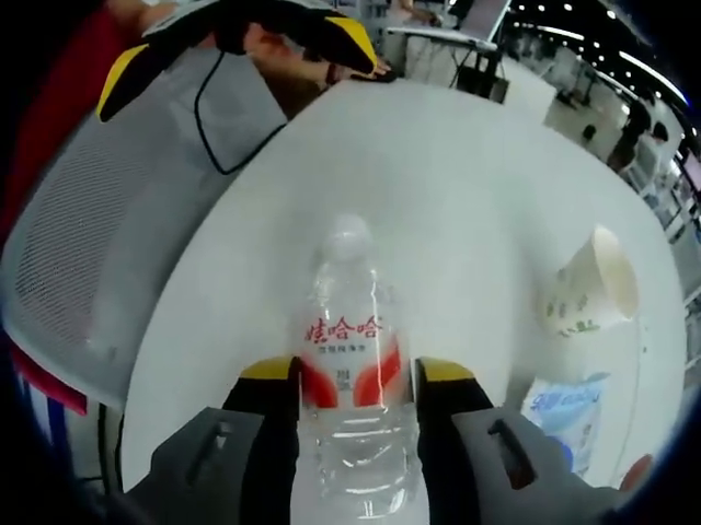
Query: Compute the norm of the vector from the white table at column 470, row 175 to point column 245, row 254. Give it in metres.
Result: 0.243
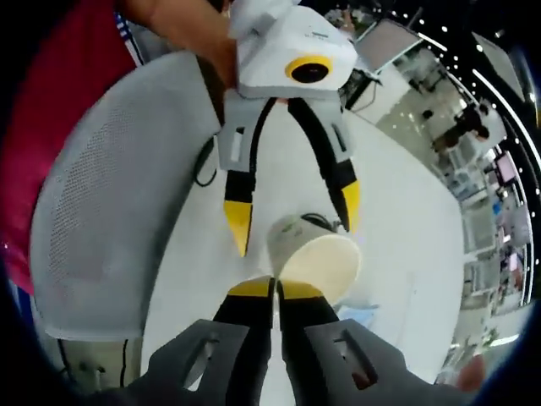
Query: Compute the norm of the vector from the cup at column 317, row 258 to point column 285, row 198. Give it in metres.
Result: 0.213
